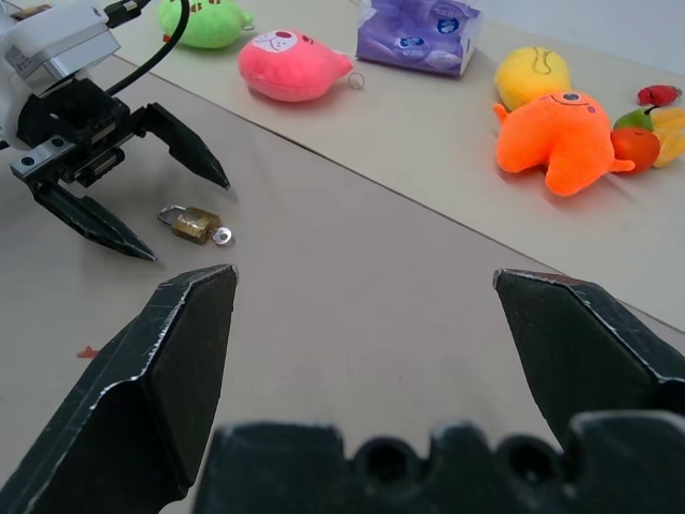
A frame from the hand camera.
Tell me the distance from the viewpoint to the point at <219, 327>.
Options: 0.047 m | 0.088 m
0.088 m
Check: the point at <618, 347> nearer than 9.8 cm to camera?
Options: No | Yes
Yes
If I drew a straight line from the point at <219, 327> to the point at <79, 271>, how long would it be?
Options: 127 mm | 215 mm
215 mm
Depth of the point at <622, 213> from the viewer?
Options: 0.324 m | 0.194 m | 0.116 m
0.324 m
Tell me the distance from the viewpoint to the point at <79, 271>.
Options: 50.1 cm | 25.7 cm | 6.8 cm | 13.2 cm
25.7 cm
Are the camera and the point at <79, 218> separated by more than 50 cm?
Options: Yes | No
No
